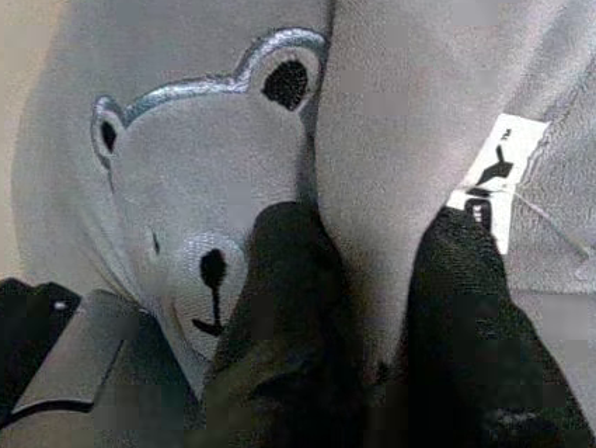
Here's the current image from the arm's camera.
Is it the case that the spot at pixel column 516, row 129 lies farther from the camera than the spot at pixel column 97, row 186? No
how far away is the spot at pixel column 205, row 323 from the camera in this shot 0.114 m
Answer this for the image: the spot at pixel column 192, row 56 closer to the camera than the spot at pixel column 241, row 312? No
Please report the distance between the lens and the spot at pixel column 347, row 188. 0.078 m
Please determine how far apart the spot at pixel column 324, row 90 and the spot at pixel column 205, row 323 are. 0.053 m
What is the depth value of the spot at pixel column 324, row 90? 0.087 m
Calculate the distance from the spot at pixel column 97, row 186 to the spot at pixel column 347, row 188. 0.081 m
